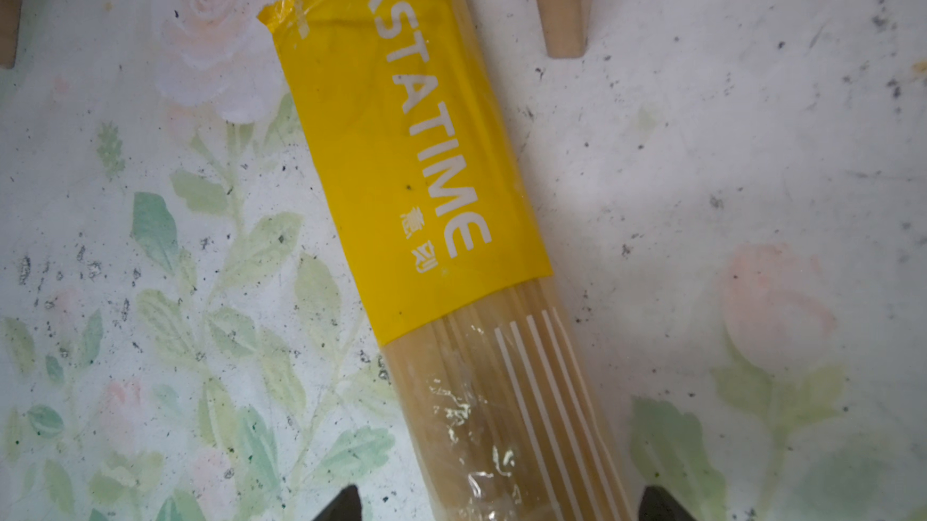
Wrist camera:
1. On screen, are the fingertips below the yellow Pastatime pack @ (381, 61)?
Yes
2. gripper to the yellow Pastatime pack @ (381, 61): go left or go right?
Left
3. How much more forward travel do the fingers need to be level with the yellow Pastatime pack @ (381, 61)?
0.098 m
